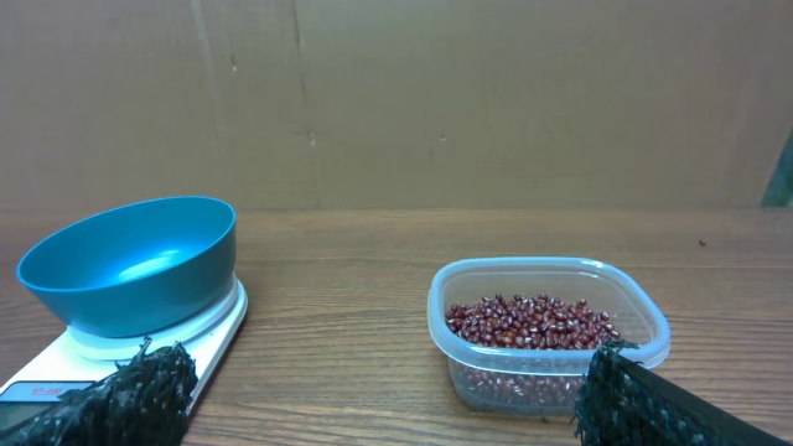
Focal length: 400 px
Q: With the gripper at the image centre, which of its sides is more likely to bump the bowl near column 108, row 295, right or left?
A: left
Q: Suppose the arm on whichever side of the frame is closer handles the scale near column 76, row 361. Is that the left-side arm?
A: yes
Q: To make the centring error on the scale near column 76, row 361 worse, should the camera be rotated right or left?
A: right
